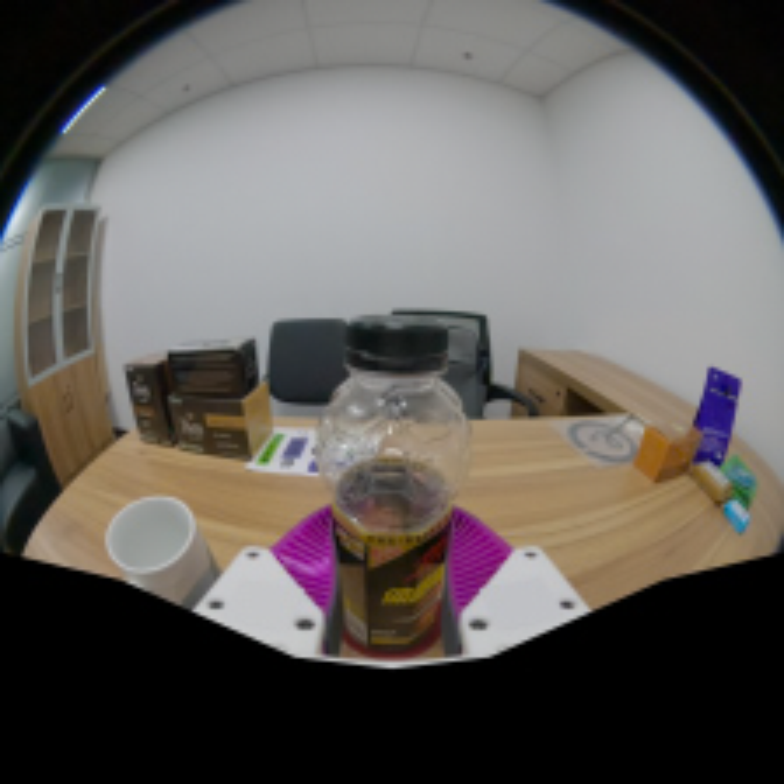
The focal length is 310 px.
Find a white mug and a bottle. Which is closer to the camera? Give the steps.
White mug: pixel (159, 544), depth ~ 18.0 cm
Bottle: pixel (393, 442), depth ~ 10.7 cm
Comparison: 10.7 < 18.0
Answer: bottle
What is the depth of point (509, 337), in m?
1.687
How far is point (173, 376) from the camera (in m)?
0.374
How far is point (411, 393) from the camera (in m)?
0.112
